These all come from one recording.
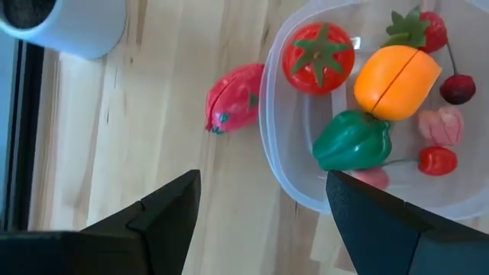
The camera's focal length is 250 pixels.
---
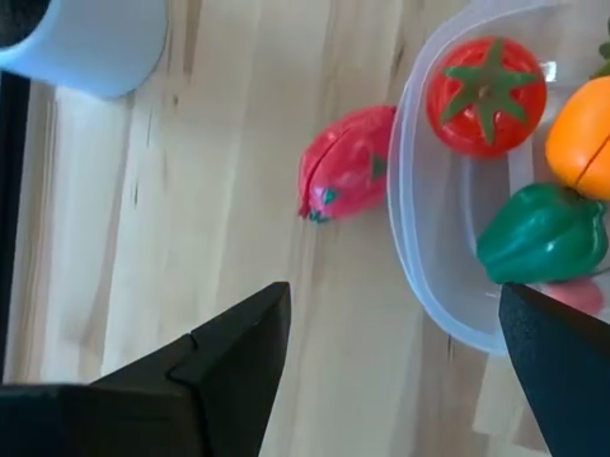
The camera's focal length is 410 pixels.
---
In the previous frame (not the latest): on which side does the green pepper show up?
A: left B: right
B: right

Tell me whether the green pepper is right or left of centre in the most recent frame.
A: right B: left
A: right

